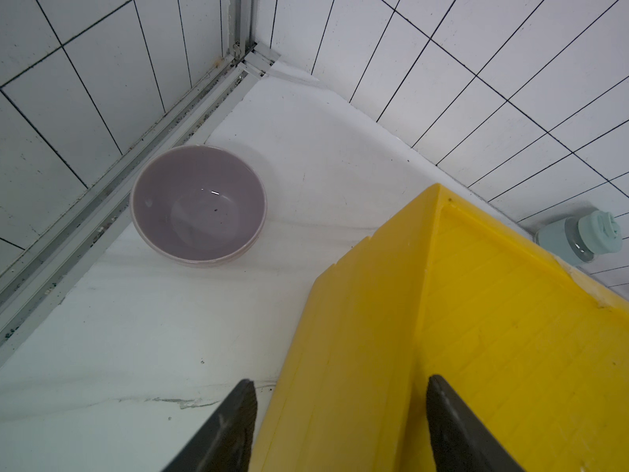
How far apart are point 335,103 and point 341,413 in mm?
418

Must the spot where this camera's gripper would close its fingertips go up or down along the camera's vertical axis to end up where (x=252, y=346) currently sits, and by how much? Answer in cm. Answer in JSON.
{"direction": "down", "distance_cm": 5.8}

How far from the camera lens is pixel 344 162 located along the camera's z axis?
396 mm

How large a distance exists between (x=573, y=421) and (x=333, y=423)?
10.8cm

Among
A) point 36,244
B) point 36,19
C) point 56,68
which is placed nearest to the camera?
point 36,19

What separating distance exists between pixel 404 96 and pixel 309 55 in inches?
6.53

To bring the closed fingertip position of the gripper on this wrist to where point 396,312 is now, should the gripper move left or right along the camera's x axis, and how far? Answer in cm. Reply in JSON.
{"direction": "right", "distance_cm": 2.7}

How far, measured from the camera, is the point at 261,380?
276 mm

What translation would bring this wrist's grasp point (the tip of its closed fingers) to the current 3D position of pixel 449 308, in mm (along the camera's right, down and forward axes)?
(49, -22, 12)

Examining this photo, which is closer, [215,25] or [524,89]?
[524,89]

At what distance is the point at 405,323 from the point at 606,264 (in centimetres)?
66.6

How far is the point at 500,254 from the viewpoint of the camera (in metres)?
0.12

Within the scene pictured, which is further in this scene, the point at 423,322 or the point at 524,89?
the point at 524,89

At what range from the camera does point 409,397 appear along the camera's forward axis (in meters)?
0.08

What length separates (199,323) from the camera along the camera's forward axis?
0.28 metres

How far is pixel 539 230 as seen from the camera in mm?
465

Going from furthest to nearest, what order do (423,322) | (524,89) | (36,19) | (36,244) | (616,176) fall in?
1. (616,176)
2. (524,89)
3. (36,244)
4. (36,19)
5. (423,322)

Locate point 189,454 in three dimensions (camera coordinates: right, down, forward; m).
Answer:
(-0.030, 0.049, 0.065)

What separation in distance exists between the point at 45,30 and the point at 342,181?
1.000ft

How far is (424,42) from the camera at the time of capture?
1.138ft

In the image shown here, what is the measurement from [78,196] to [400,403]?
38.3 cm

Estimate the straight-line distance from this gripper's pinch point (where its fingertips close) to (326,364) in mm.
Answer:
67

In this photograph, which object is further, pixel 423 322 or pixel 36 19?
pixel 36 19

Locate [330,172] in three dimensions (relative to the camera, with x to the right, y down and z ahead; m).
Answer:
(0.025, -0.086, 0.382)

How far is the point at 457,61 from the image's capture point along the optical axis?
34.5cm

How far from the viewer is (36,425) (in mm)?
225

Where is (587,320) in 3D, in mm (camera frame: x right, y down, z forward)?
(148, 43, 131)
